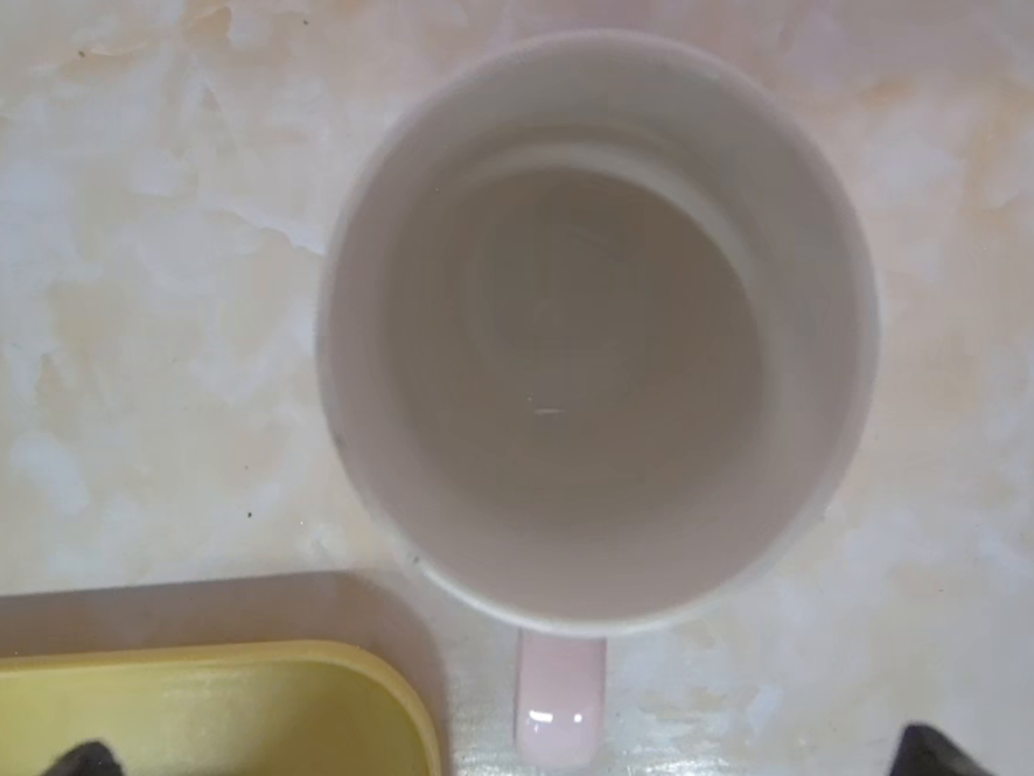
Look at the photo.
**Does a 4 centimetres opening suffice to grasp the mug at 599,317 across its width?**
nope

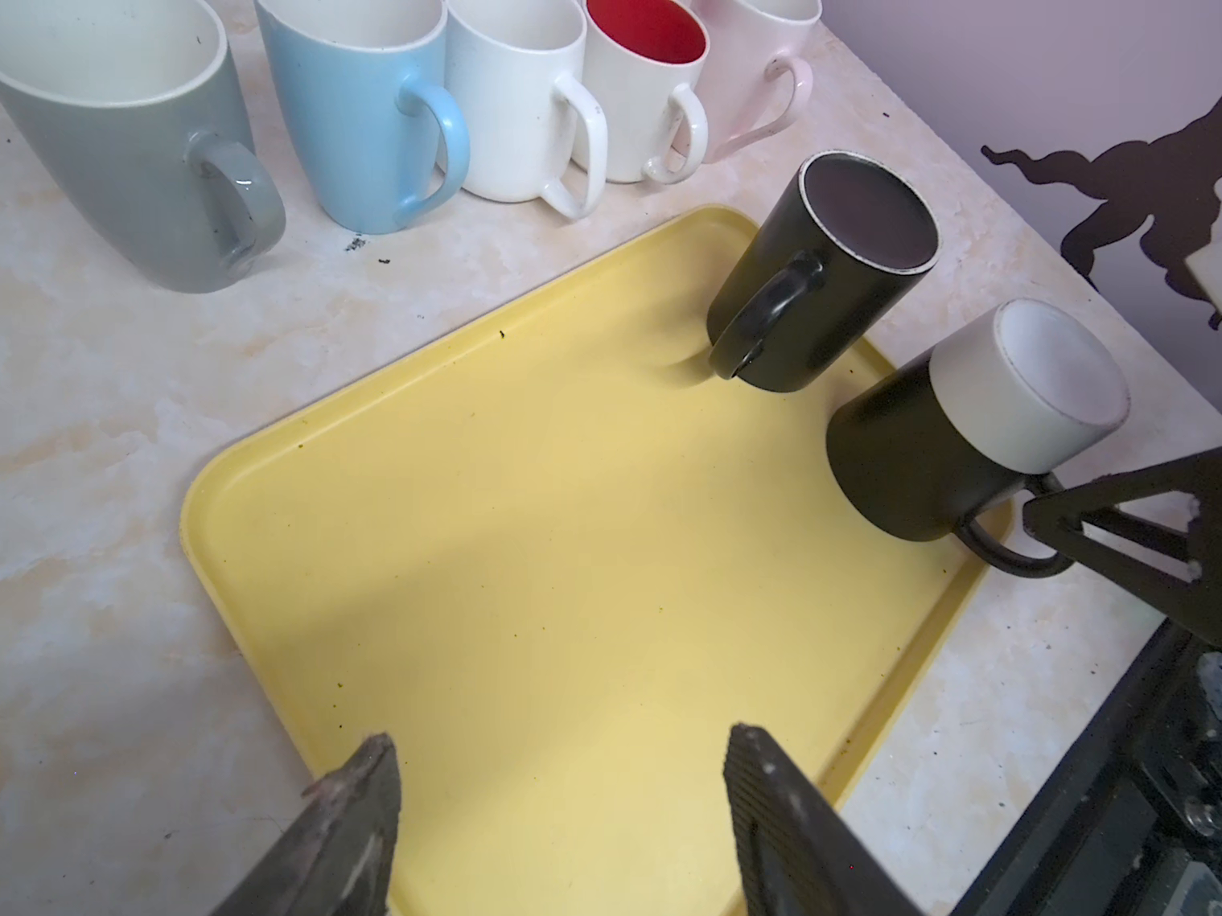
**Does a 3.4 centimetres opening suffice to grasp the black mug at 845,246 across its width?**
nope

